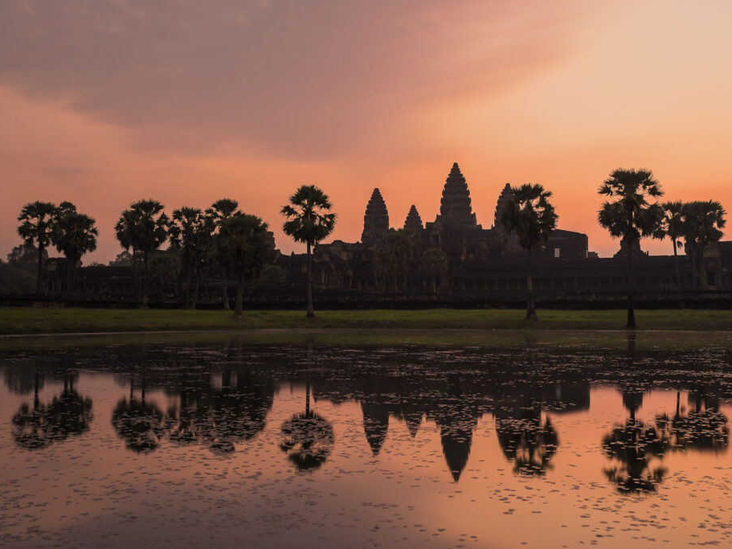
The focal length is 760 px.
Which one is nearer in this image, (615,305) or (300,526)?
(300,526)

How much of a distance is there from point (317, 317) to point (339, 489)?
53.1 m

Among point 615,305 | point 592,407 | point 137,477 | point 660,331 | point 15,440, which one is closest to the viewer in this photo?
point 137,477

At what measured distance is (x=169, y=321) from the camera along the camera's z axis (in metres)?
53.6

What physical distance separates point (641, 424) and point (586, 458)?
11.1ft

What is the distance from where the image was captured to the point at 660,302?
6386cm

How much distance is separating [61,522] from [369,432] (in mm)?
6080

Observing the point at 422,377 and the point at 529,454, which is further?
the point at 422,377

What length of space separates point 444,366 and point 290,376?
211 inches

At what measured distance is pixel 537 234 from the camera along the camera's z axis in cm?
6219

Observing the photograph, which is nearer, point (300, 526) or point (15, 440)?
point (300, 526)

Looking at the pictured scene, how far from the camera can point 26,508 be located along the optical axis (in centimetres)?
841

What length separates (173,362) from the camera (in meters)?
26.0

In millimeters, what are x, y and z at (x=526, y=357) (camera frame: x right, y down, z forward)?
(5991, 3087, 28110)

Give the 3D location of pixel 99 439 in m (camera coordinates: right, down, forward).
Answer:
(-4.37, 2.70, 12.45)

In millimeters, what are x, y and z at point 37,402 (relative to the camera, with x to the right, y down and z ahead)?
(-7161, 2786, 16581)

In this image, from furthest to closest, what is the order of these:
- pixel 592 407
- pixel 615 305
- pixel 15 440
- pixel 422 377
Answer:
1. pixel 615 305
2. pixel 422 377
3. pixel 592 407
4. pixel 15 440

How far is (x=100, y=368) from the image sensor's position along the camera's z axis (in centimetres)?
2389

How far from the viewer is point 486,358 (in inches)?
1075

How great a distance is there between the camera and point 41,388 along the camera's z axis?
1891cm

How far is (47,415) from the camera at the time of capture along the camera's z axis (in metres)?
14.8

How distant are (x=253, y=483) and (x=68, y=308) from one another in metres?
57.9

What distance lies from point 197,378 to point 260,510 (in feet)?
43.2
